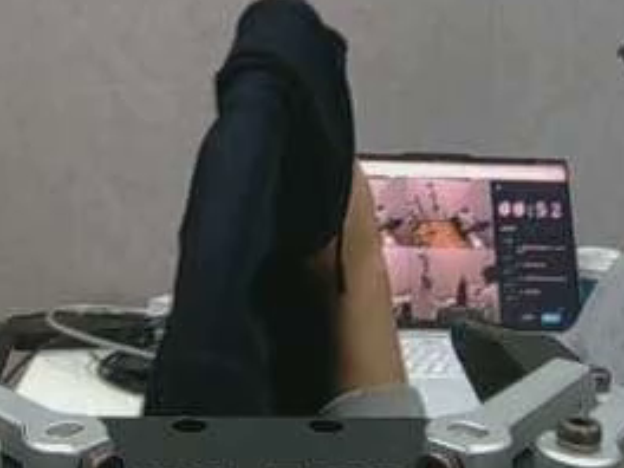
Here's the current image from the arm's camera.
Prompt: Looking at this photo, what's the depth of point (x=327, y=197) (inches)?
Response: ~17.0in

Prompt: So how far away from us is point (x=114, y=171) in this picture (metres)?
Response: ~1.372m

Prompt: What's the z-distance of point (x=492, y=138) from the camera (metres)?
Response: ~1.431m

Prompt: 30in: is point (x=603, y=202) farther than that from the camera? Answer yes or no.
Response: yes

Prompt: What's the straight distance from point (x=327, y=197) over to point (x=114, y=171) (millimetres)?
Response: ~990mm

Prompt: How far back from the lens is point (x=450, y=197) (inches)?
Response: ~49.3in

